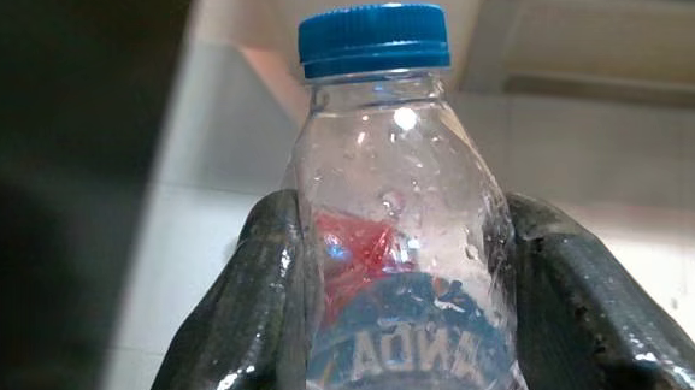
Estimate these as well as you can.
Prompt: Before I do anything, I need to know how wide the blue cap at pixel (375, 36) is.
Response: I'd put it at 0.4 inches.

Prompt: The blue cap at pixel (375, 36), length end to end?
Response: About 1.1 inches, I think.

